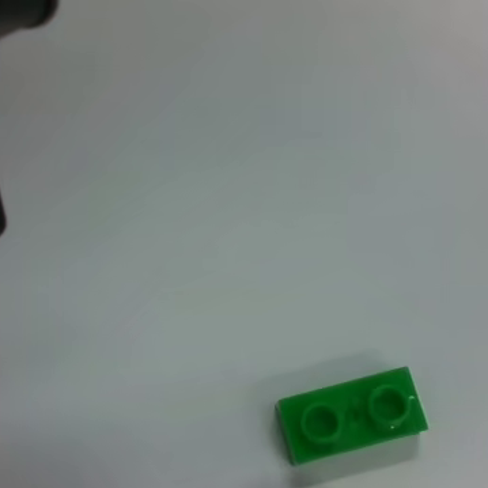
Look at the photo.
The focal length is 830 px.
Operator: Give the horizontal direction the green block at (362, 413) has to move in to be centred in the image.
Robot: left
Operator: Is the green block at (362, 413) too wide to fit between gripper fingers that open to 4 cm? Answer yes or no.
Robot: No
